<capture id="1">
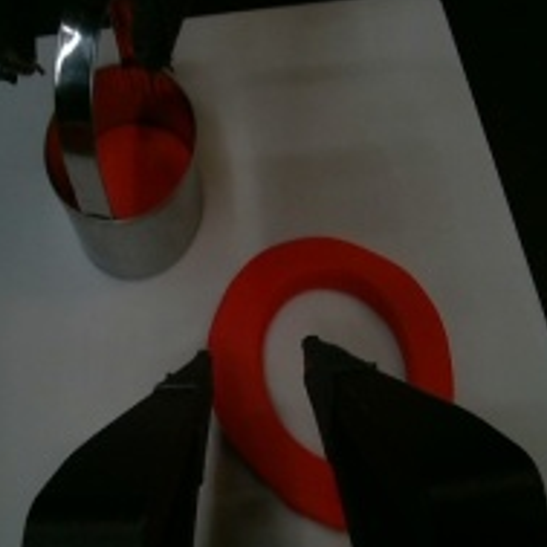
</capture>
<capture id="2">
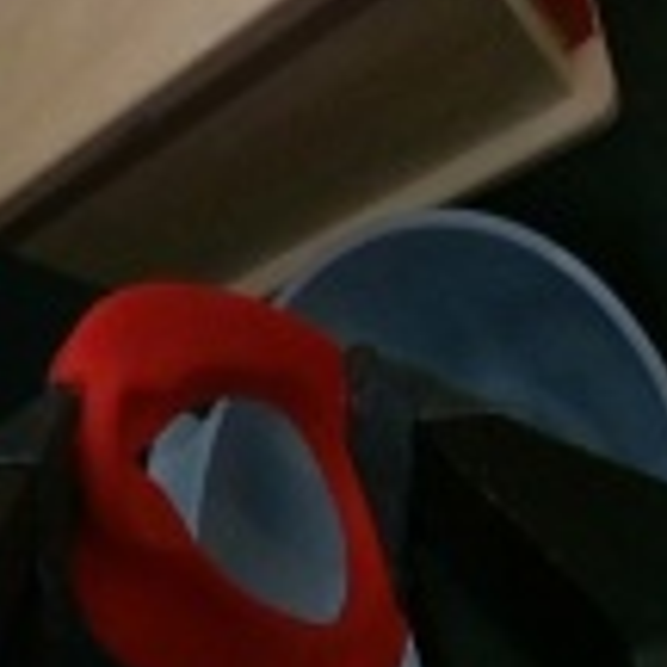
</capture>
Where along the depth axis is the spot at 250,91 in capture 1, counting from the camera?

~226 mm

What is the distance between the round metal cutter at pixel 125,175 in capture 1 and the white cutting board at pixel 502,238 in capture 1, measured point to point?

~167 mm

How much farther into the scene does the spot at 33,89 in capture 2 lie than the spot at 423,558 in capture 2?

~95 mm

